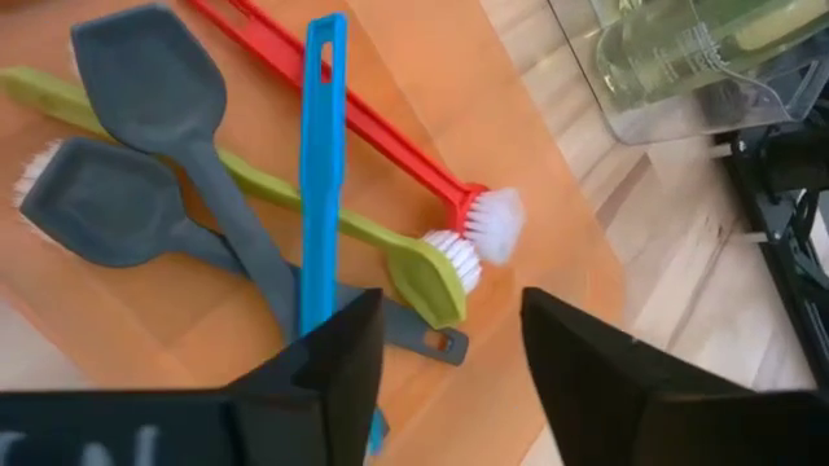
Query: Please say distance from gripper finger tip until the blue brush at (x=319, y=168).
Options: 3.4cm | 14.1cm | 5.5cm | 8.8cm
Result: 8.8cm
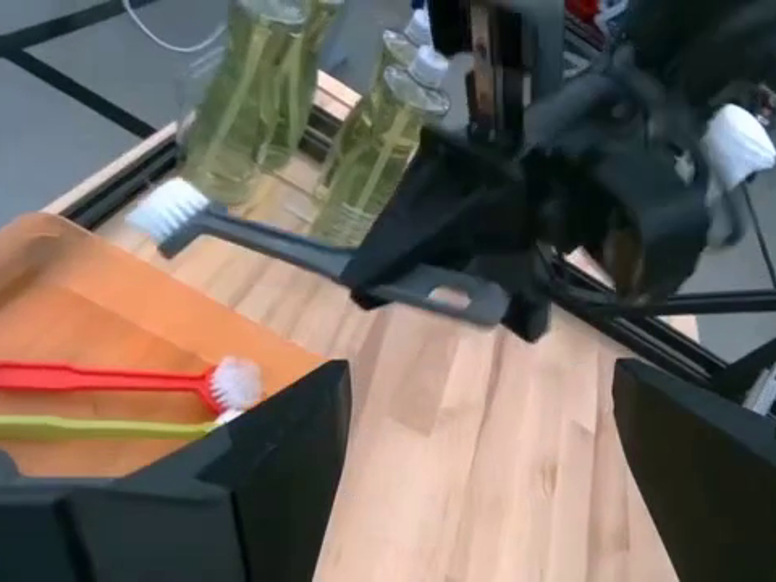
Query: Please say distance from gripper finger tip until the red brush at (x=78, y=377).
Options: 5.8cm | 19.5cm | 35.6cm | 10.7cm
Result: 35.6cm
